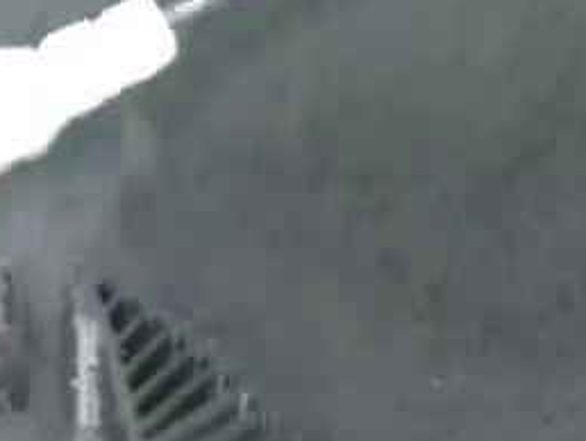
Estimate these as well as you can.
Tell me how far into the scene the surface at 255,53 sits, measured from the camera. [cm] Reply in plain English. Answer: That's 13.0 centimetres.
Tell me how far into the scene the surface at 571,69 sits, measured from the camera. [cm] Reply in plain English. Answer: That's 13.7 centimetres.
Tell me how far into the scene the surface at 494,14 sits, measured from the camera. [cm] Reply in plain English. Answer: That's 13.3 centimetres.
